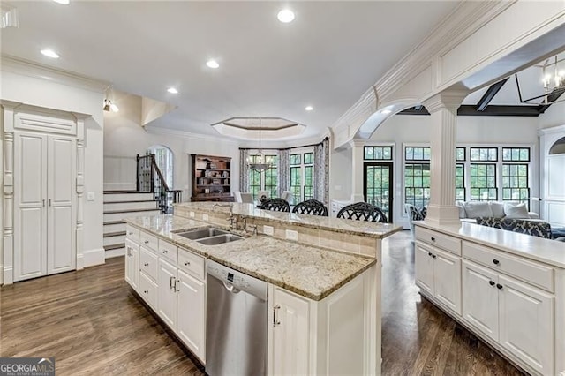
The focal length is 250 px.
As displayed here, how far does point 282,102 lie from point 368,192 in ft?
14.8

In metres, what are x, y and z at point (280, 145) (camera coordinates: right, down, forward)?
(-0.09, -1.68, 9.94)

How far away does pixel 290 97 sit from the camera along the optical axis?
4.70 meters

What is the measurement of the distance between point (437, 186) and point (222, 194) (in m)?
7.36

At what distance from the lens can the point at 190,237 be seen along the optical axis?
8.95ft

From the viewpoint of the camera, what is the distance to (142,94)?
466cm

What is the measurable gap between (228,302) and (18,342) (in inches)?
81.9

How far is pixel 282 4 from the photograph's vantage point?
227 cm

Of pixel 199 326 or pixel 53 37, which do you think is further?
pixel 53 37

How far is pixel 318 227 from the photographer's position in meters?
2.00

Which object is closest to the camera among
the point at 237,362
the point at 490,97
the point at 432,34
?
the point at 237,362

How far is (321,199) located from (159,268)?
631cm

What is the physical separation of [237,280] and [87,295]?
8.78 ft

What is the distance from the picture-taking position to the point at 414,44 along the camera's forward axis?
288 cm

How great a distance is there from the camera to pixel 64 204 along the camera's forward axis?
3.77 metres

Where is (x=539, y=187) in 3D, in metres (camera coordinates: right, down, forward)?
(7.62, -0.01, 7.51)

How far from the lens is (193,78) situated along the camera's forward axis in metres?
3.89

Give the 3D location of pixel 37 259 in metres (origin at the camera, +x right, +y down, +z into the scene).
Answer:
(-3.44, 1.00, 3.56)

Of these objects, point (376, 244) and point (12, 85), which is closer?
point (376, 244)

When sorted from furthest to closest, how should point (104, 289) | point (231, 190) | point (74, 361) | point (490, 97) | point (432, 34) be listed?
1. point (231, 190)
2. point (490, 97)
3. point (104, 289)
4. point (432, 34)
5. point (74, 361)

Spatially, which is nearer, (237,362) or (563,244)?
(237,362)

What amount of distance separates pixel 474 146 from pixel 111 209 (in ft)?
32.3

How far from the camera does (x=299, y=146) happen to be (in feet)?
30.9
